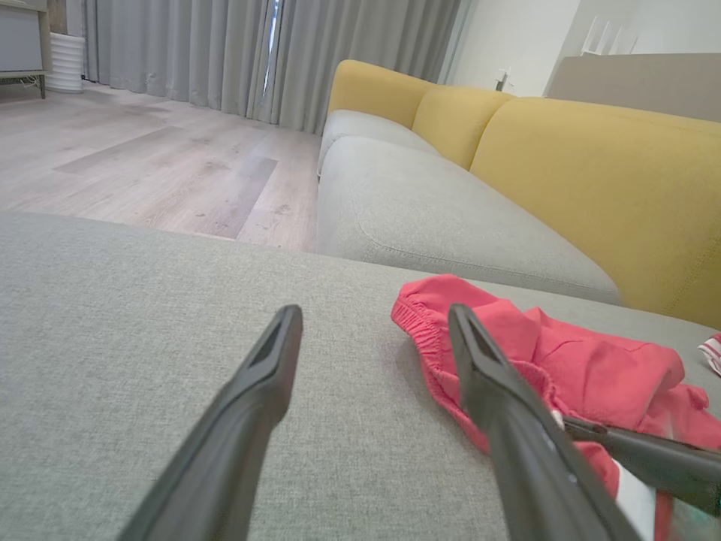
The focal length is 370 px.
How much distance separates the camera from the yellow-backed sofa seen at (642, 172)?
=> Roughly 0.75 m.
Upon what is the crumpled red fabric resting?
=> On the grey upholstered seat
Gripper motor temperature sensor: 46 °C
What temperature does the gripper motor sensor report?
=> The gripper motor sensor reports a temperature of 46 °C.
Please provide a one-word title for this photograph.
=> Lounge
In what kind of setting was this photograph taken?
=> The photograph was taken indoors, in what appears to be a living room.
